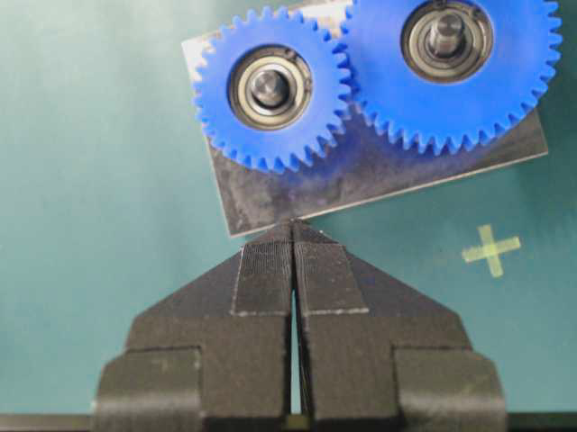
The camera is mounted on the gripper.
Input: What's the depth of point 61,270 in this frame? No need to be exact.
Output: The camera sees point 61,270 at a depth of 12 inches.
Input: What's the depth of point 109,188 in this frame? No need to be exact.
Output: The camera sees point 109,188 at a depth of 12 inches.
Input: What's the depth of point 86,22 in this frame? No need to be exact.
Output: The camera sees point 86,22 at a depth of 13 inches.
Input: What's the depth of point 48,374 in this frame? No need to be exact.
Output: The camera sees point 48,374 at a depth of 12 inches.
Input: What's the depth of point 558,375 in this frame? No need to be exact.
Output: The camera sees point 558,375 at a depth of 11 inches.
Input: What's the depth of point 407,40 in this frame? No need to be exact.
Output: The camera sees point 407,40 at a depth of 9 inches.
